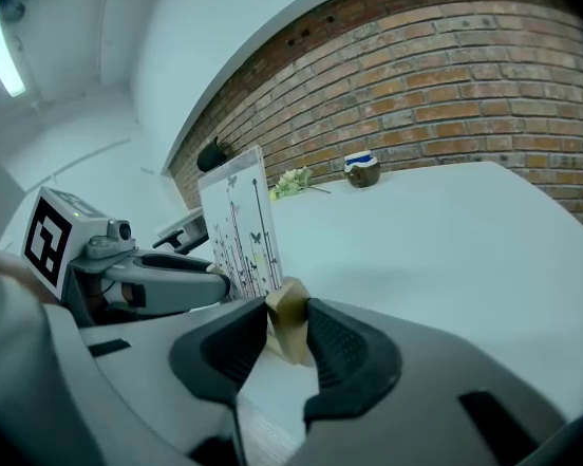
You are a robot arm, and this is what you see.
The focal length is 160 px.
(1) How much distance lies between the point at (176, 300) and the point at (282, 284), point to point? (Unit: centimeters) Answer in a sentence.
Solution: My estimate is 8.5 cm.
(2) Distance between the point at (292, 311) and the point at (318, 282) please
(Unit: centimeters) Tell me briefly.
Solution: About 8.3 cm apart.
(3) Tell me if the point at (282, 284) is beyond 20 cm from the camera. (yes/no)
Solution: No.
